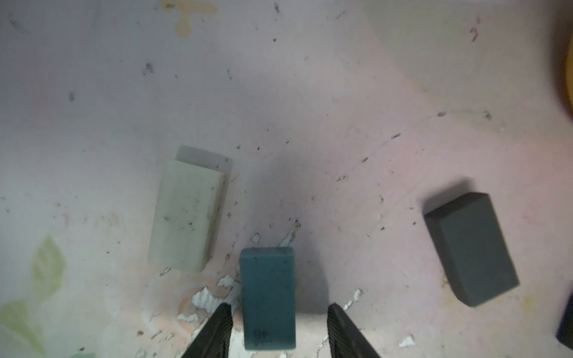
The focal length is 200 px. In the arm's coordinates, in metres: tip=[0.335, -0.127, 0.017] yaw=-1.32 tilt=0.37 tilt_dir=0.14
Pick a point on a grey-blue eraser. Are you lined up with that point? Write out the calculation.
Grey-blue eraser: pixel (267, 265)
Where the gripper would land: (281, 301)
Gap right in the picture: about -0.006 m
Gap up in the picture: about 0.018 m
Picture right, in the arm's axes = (cos(yaw), sin(yaw)) = (cos(-1.32), sin(-1.32)) = (0.248, -0.969)
Picture up, in the arm's axes = (-sin(yaw), cos(yaw)) = (0.969, 0.248)
Move = gap right * picture right + gap up * picture up = -0.006 * (0.248, -0.969) + 0.018 * (0.969, 0.248) = (0.016, 0.010) m
Goal = tip + move = (0.335, -0.127) + (0.016, 0.010) = (0.351, -0.117) m
Length of the move = sqrt(0.016^2 + 0.010^2) = 0.019 m
Lined up (within 0.02 m)? 0.019 < 0.02, so yes
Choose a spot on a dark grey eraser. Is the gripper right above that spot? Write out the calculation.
Dark grey eraser: pixel (464, 230)
Where the gripper would land: (281, 301)
Gap right in the picture: about 0.082 m
Gap up in the picture: about 0.032 m
Picture right, in the arm's axes = (cos(yaw), sin(yaw)) = (cos(-1.32), sin(-1.32)) = (0.248, -0.969)
Picture up, in the arm's axes = (-sin(yaw), cos(yaw)) = (0.969, 0.248)
Move = gap right * picture right + gap up * picture up = 0.082 * (0.248, -0.969) + 0.032 * (0.969, 0.248) = (0.051, -0.072) m
Goal = tip + move = (0.335, -0.127) + (0.051, -0.072) = (0.386, -0.199) m
Length of the move = sqrt(0.051^2 + (-0.072)^2) = 0.088 m
Lined up (within 0.02 m)? 0.088 >= 0.02, so no
